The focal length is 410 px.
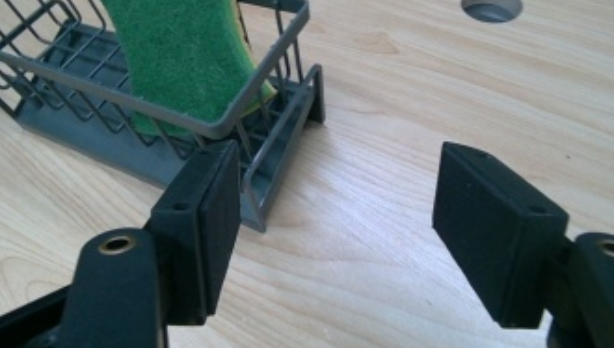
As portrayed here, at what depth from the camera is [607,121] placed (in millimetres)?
268

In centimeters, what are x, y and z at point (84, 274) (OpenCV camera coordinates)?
(-3.3, 1.5, 6.1)

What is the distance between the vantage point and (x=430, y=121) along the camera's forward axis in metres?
0.28

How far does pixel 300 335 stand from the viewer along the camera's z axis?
0.722 feet

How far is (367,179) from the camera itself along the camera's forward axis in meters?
0.26

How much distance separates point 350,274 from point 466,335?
67mm

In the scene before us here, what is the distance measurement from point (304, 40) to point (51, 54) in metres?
0.20

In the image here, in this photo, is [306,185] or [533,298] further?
[306,185]

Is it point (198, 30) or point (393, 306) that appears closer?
point (198, 30)

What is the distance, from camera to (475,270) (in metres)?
0.09

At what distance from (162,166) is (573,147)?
267 millimetres

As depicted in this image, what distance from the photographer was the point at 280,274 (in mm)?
238

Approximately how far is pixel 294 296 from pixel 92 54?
0.783 feet

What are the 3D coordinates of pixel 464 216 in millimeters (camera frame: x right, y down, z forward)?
(35, 9, 90)

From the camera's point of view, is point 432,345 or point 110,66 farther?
point 110,66

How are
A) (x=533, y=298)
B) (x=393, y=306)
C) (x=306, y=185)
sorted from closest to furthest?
1. (x=533, y=298)
2. (x=393, y=306)
3. (x=306, y=185)

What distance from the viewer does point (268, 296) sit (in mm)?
232

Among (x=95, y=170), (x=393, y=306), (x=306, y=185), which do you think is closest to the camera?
(x=393, y=306)

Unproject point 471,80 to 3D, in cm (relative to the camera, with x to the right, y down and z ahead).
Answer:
(12.3, -6.9, 29.8)

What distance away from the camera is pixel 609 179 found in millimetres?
247

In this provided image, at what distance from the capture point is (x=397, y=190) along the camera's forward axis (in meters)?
0.26

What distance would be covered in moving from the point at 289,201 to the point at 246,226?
3.1 cm

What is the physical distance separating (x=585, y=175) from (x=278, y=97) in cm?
19.8
